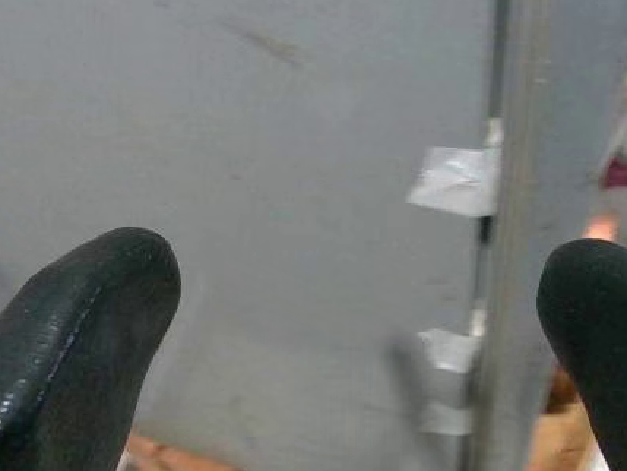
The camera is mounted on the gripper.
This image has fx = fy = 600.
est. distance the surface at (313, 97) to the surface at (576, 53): 109 mm
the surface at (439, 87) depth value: 228 mm
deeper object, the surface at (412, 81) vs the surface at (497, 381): the surface at (497, 381)
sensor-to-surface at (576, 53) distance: 198 mm
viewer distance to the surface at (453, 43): 213 mm
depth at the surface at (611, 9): 183 mm
